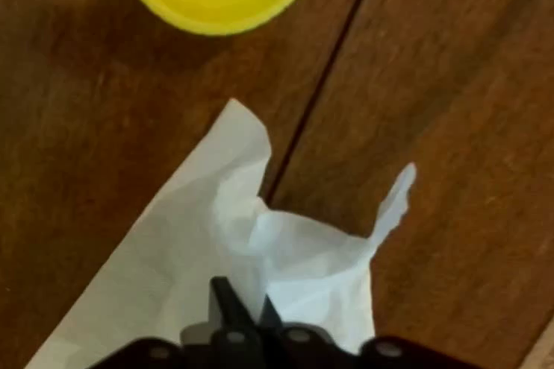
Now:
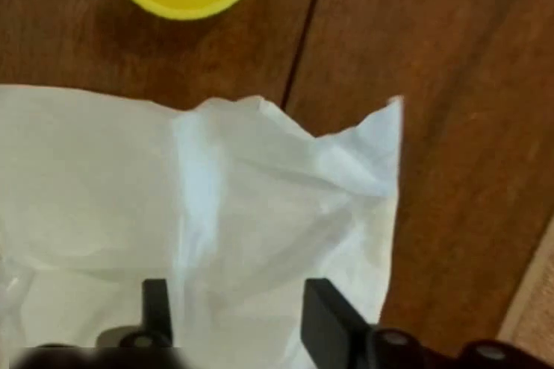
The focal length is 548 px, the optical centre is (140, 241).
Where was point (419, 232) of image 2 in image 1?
[411, 317]
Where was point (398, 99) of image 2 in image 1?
[413, 168]
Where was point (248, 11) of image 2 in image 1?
[266, 38]
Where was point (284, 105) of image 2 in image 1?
[289, 156]
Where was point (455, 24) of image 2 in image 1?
[488, 95]
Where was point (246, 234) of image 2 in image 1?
hidden
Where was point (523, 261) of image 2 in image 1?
[510, 362]
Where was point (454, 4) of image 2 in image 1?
[491, 72]
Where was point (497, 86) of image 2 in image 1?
[519, 171]
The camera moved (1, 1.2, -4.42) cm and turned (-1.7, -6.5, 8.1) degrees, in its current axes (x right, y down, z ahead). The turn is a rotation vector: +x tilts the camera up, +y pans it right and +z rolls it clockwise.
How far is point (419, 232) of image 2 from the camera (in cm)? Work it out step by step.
In image 1: (411, 317)
Lens distortion: small
With the camera's turn undone = (411, 317) rotated by (1.7, 6.5, -8.1) degrees = (500, 259)
Parallax in x = 500 − 419 = 81 px
Pixels from centre = 500 − 140 = 360 px
Depth = (focal length × move right − pixels from centre × move ahead) ÷ parallax = (548 × 1 − 360 × (-4.42)) ÷ 81 = (548 − (-1591.2)) ÷ 81 = 2139.2 ÷ 81 = 26.4 cm
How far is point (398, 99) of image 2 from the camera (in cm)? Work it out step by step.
In image 1: (413, 168)
Lens distortion: small
With the camera's turn undone = (413, 168) rotated by (1.7, 6.5, -8.1) degrees = (482, 101)
Parallax in x = 482 − 398 = 84 px
Pixels from centre = 482 − 140 = 342 px
Depth = (focal length × move right − pixels from centre × move ahead) ÷ parallax = (548 × 1 − 342 × (-4.42)) ÷ 84 = (548 − (-1511.64)) ÷ 84 = 2059.64 ÷ 84 = 24.5 cm
